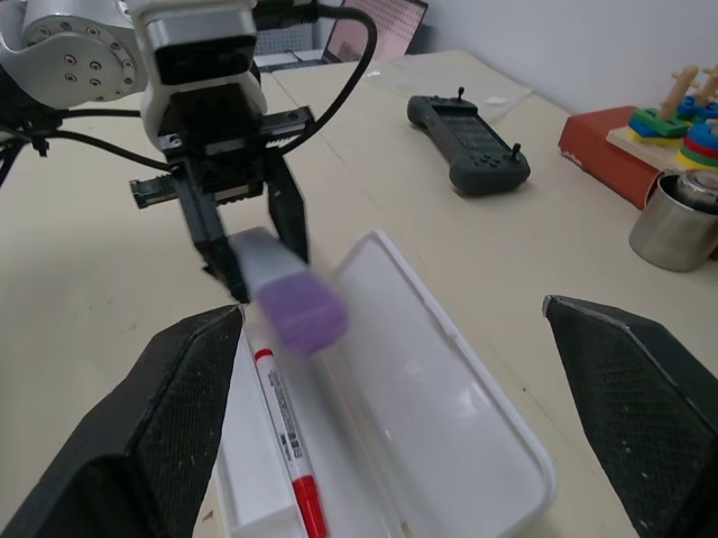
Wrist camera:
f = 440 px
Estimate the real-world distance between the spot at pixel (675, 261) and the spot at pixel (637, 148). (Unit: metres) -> Somewhere around 0.137m.
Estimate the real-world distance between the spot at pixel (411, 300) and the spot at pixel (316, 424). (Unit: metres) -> Somewhere around 0.101m.
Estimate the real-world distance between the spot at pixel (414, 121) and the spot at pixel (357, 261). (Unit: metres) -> Somewhere around 0.367m.
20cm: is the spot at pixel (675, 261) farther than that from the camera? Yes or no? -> yes
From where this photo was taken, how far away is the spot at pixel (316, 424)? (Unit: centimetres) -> Approximately 28.2cm.
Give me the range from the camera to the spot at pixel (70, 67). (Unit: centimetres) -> Approximately 25.3cm.
